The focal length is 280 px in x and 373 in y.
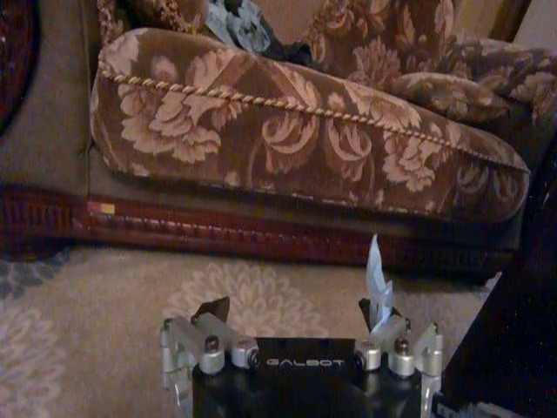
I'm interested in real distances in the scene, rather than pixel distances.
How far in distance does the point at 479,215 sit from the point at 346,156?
53.9cm

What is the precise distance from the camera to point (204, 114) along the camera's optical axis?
0.58 meters

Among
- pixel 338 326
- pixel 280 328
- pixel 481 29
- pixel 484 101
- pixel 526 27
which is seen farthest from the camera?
pixel 481 29

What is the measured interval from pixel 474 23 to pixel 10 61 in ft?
10.11

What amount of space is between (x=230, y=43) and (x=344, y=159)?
57.7cm

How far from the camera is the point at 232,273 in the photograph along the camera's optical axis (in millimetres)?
873

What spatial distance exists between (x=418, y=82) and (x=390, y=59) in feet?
0.95

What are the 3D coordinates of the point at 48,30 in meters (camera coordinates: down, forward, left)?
(-0.252, 0.519, 0.433)

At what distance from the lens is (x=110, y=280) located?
0.72m

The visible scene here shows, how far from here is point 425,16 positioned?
136.8 centimetres

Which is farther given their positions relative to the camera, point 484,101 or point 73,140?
point 484,101

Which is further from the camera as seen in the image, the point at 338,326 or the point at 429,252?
the point at 429,252

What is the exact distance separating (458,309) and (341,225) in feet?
1.93

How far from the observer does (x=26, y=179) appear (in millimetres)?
604

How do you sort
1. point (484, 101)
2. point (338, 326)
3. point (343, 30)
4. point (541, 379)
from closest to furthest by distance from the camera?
point (541, 379) < point (338, 326) < point (484, 101) < point (343, 30)

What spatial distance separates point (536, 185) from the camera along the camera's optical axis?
3.410 ft

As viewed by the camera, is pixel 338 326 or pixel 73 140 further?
pixel 338 326

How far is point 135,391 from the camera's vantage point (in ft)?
1.83

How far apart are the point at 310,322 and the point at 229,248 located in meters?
0.28

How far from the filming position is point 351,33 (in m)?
1.24

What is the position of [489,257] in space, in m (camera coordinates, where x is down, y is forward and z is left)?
(0.137, 1.164, -0.854)

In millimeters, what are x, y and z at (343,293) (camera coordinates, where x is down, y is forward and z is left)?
(205, 958, -204)

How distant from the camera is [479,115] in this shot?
1024 mm
